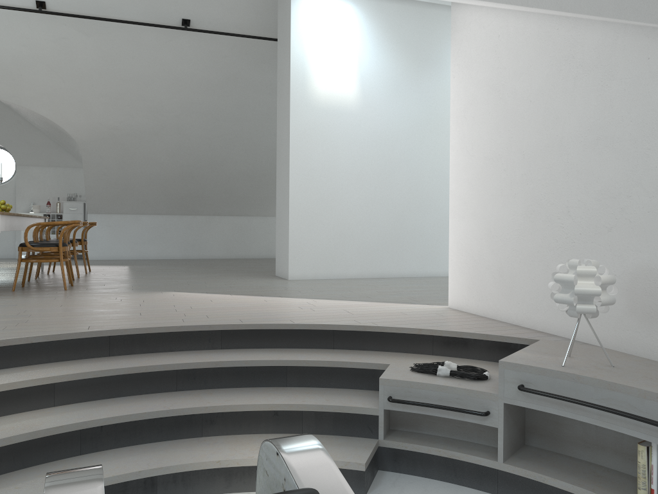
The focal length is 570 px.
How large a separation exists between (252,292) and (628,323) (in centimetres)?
369

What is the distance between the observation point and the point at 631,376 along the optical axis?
2620 millimetres

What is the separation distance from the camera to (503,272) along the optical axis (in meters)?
4.16

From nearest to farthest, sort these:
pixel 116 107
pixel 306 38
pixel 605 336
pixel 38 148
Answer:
pixel 605 336
pixel 306 38
pixel 116 107
pixel 38 148

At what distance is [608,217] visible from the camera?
3.24 metres

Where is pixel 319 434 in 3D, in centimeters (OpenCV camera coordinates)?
(-6, 118, 328)

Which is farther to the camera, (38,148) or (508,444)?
(38,148)

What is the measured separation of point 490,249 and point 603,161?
1.21m

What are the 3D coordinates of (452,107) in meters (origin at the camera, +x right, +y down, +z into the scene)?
(1.05, -1.04, 4.84)

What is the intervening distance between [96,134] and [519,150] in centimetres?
780

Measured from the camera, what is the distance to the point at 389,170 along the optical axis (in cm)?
777

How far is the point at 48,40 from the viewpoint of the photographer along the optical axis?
8073 mm

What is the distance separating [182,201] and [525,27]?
8718mm

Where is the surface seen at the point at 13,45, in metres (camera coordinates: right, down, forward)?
(-4.45, -2.60, 8.04)

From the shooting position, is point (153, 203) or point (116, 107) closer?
point (116, 107)

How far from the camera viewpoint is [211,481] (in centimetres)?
290

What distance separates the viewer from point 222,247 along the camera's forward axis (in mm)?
12103

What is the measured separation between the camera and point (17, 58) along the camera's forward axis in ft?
26.9

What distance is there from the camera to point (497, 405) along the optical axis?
115 inches

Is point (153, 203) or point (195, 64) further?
point (153, 203)

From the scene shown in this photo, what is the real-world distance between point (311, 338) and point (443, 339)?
0.90 m

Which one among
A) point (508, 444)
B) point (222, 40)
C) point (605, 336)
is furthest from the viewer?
point (222, 40)

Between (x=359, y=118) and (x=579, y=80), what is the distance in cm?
435
